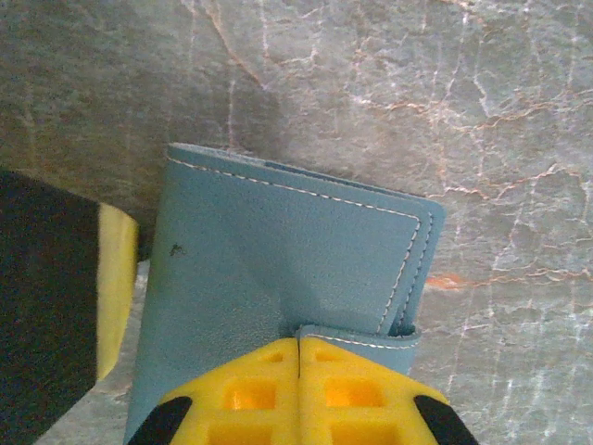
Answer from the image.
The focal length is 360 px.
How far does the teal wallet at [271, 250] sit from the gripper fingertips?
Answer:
I'd put it at 3 centimeters.
